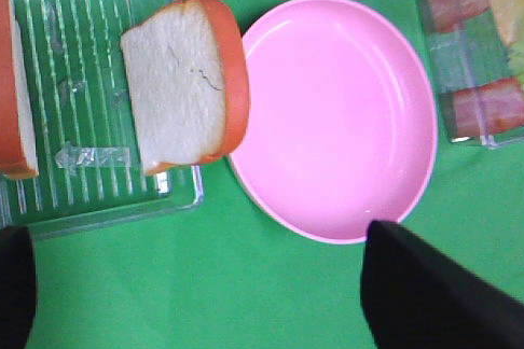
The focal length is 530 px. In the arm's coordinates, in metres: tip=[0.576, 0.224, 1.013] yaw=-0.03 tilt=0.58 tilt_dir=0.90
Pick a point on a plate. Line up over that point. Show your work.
Plate: pixel (336, 150)
Going straight down, the gripper lands at: (44, 198)
Offset right in the picture ≈ 0.245 m
Offset up in the picture ≈ 0.040 m
Picture right, in the arm's axes = (cos(yaw), sin(yaw)) = (cos(-0.03), sin(-0.03)) = (1.000, -0.030)
Picture up, in the arm's axes = (-sin(yaw), cos(yaw)) = (0.030, 1.000)
Move = offset right × picture right + offset up × picture up = 0.245 × (1.000, -0.030) + 0.040 × (0.030, 1.000) = (0.246, 0.033) m
New position = tip + move = (0.576, 0.224) + (0.246, 0.033) = (0.822, 0.257) m
Distance to move = √(0.246² + 0.033²) = 0.248 m
Lined up already (within 0.02 m)? 0.248 ≥ 0.02, so no
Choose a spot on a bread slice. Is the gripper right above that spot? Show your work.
Bread slice: pixel (185, 68)
Going straight down, the gripper lands at: (44, 198)
Offset right in the picture ≈ 0.069 m
Offset up in the picture ≈ 0.082 m
Picture right, in the arm's axes = (cos(yaw), sin(yaw)) = (cos(-0.03), sin(-0.03)) = (1.000, -0.030)
Picture up, in the arm's axes = (-sin(yaw), cos(yaw)) = (0.030, 1.000)
Move = offset right × picture right + offset up × picture up = 0.069 × (1.000, -0.030) + 0.082 × (0.030, 1.000) = (0.071, 0.080) m
New position = tip + move = (0.576, 0.224) + (0.071, 0.080) = (0.647, 0.304) m
Distance to move = √(0.071² + 0.080²) = 0.107 m
Lined up (within 0.02 m)? 0.107 ≥ 0.02, so no
